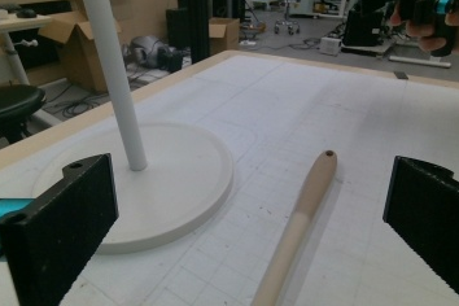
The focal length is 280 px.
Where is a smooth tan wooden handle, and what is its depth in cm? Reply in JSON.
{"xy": [318, 180], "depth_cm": 28.0}
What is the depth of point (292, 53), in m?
2.85
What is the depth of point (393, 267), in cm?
21.6
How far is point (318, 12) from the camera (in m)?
3.97
